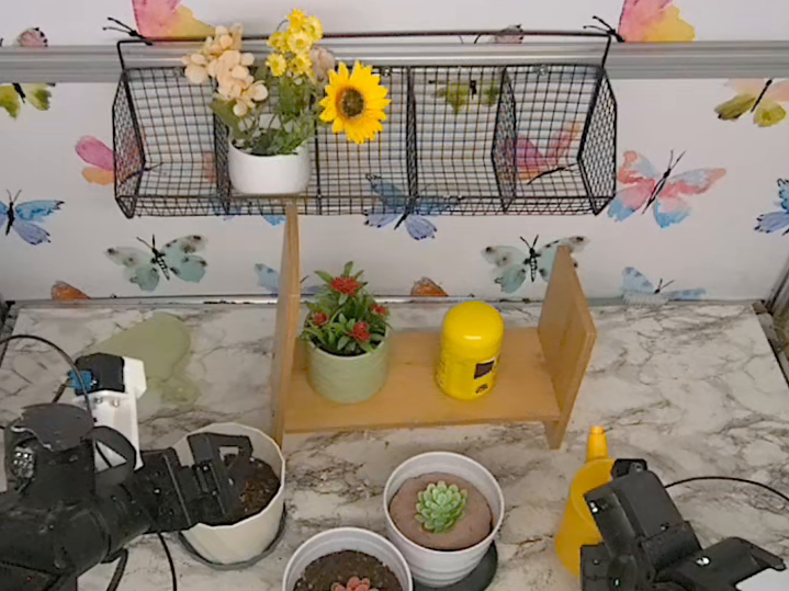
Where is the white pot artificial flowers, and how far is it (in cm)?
(275, 102), 88.5 cm
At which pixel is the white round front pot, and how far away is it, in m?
(348, 589), 0.834 m
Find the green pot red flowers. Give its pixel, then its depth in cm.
(346, 329), 93.8 cm
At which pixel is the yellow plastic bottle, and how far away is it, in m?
(472, 332), 0.959 m
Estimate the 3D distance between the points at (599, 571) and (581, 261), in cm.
56.3
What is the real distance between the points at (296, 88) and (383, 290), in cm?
43.1
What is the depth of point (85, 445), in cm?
53.8
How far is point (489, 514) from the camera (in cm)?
92.1
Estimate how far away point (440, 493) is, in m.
0.897
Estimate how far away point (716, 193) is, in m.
1.119
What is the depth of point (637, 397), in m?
1.133
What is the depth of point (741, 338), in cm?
120.4
